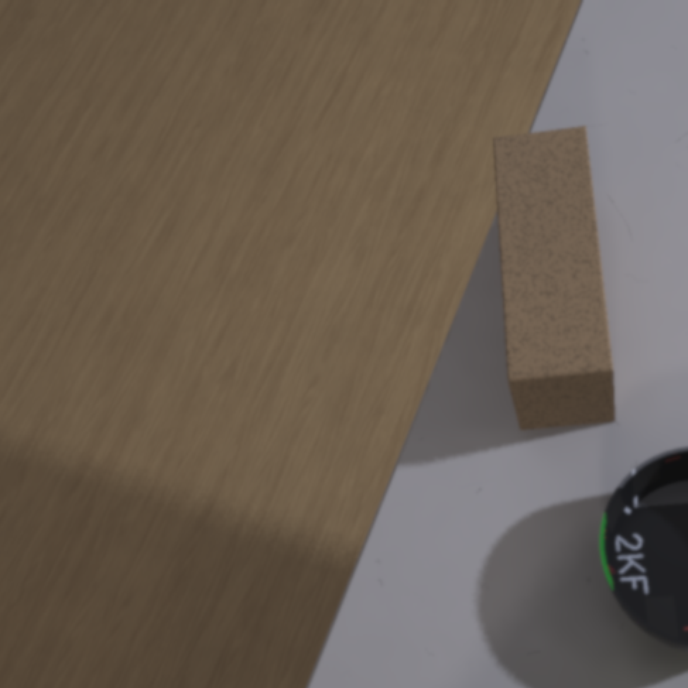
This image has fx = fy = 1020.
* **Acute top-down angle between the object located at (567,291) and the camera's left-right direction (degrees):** 89°
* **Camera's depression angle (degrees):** 58°
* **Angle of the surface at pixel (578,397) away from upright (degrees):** 0°
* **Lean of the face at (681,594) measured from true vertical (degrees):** 90°
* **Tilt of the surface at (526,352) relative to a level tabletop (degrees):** 0°
